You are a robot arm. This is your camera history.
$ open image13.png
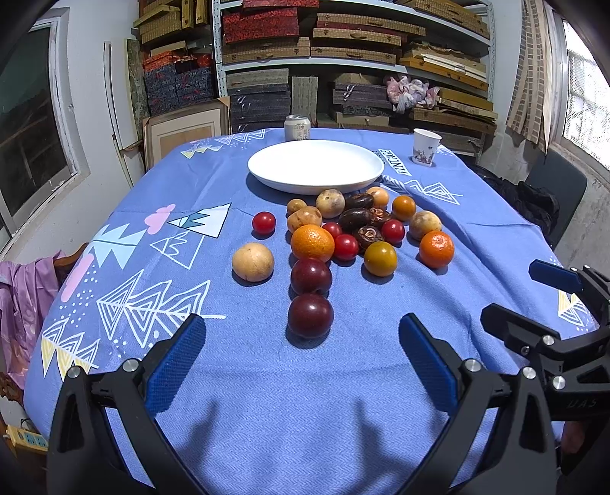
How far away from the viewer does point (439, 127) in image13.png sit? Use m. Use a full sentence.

The distance between the lens and point (439, 127) in image13.png is 1.199 m.

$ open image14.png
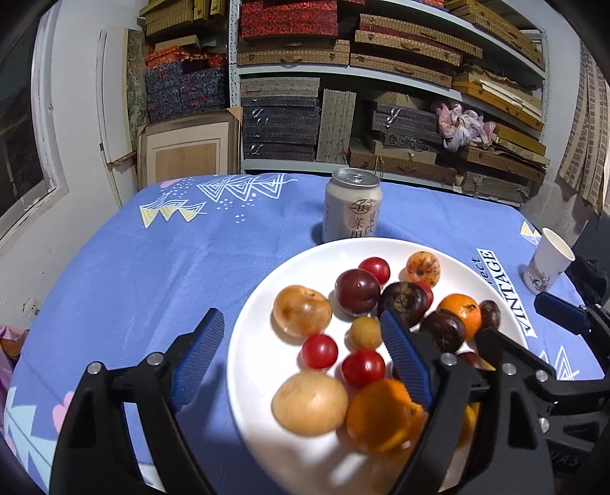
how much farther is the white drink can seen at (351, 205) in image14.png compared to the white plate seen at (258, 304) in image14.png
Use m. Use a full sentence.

The difference in camera distance, the white drink can seen at (351, 205) in image14.png minus the white plate seen at (258, 304) in image14.png, is 0.055 m.

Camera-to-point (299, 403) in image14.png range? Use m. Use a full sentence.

Point (299, 403) in image14.png has a depth from the camera of 0.112 m.

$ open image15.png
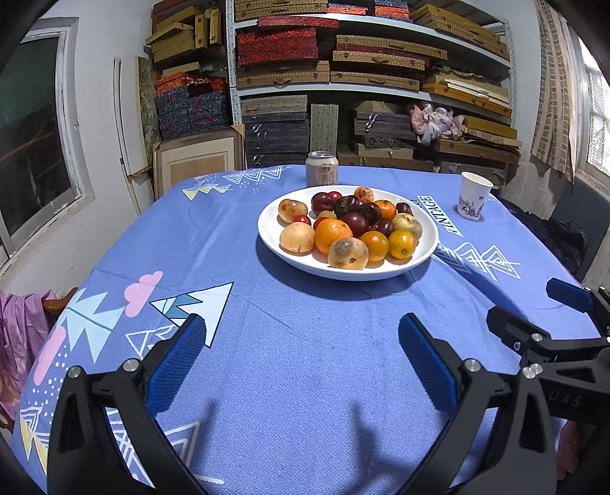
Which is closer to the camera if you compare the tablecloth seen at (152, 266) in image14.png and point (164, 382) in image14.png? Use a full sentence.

Of the two, the tablecloth seen at (152, 266) in image14.png and point (164, 382) in image14.png, the one nearest the camera is point (164, 382) in image14.png.

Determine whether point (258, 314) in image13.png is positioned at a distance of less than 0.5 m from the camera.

Yes.

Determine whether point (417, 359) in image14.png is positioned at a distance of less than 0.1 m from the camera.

Yes.

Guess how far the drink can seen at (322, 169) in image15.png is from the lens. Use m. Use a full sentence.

Measured from the camera, the drink can seen at (322, 169) in image15.png is 0.419 m away.

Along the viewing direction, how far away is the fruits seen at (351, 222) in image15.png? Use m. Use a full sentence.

The depth of the fruits seen at (351, 222) in image15.png is 0.298 m.

